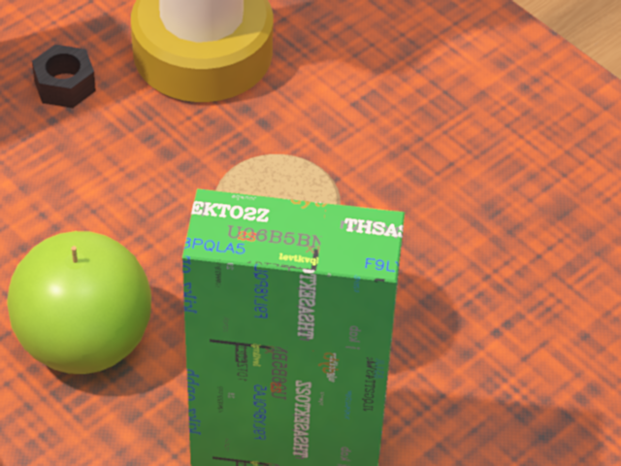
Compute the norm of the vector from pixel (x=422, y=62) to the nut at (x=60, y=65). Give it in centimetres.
21.1
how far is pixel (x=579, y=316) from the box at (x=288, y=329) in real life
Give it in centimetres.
22.2
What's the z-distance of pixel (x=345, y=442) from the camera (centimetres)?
89.7
